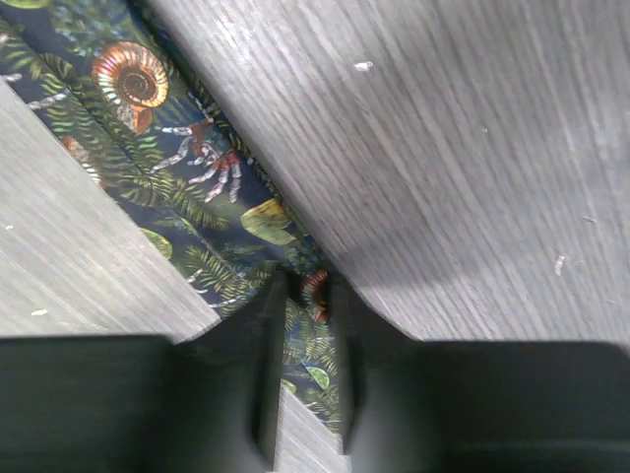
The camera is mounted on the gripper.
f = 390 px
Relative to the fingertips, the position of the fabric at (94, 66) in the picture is higher.
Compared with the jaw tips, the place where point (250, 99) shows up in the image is higher.
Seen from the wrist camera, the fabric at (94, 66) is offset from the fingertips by 6.1 centimeters left.
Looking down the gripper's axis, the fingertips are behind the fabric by 2.5 centimeters.
